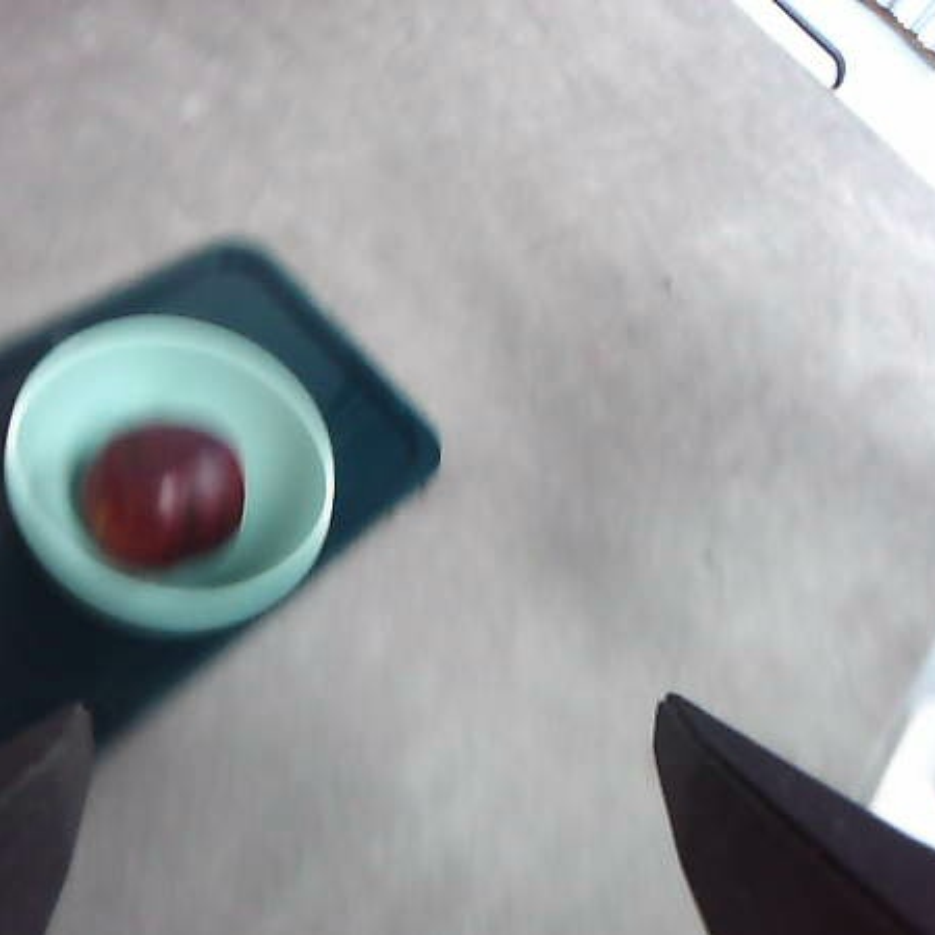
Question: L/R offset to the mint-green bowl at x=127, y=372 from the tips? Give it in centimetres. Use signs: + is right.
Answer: -10

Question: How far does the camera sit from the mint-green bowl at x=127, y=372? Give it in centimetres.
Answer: 38

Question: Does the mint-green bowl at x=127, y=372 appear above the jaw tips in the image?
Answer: yes

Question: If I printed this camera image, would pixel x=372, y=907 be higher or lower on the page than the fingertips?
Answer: lower

